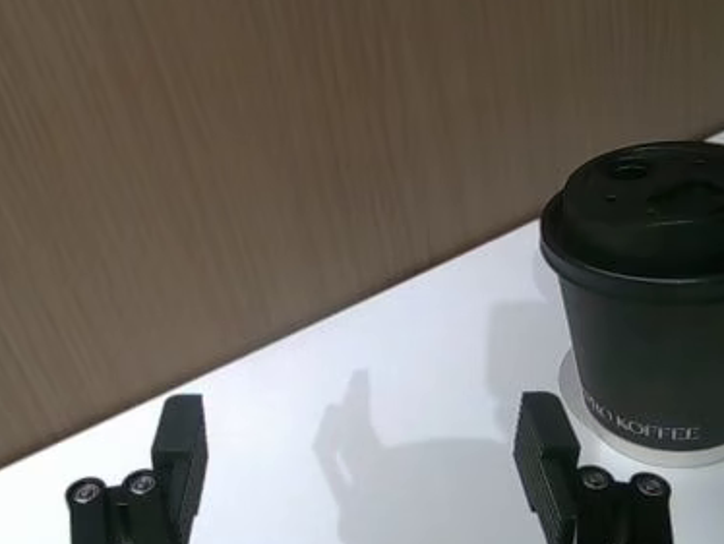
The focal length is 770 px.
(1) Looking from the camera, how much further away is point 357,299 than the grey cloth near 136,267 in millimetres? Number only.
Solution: not found
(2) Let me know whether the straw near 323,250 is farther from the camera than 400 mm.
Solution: not found
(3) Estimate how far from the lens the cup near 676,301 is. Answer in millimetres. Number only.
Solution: 225
